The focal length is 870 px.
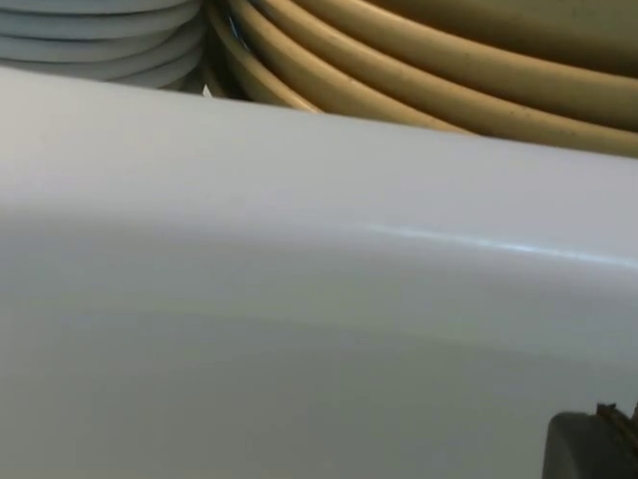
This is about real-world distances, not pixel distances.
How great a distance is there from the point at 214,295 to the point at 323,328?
0.019 meters

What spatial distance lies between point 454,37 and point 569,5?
25 mm

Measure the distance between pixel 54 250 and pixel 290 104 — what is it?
10.4 cm

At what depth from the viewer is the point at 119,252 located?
134mm

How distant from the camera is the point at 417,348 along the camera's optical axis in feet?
0.489

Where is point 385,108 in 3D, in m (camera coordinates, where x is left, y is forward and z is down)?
(-0.016, 0.209, -0.031)

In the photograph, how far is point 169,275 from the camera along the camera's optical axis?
137mm

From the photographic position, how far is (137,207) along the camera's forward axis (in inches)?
5.13

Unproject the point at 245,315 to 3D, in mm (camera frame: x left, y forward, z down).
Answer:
(12, 144, 13)

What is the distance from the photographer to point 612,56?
19.3cm

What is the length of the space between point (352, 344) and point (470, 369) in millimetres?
22

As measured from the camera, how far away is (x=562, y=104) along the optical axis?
199mm

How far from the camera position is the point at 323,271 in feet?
0.447

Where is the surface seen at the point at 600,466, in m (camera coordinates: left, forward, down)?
(-0.032, 0.100, 0.026)

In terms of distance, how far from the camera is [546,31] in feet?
0.627

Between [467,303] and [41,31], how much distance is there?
129 mm

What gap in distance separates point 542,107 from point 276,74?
0.070m

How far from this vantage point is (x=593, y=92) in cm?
19.6
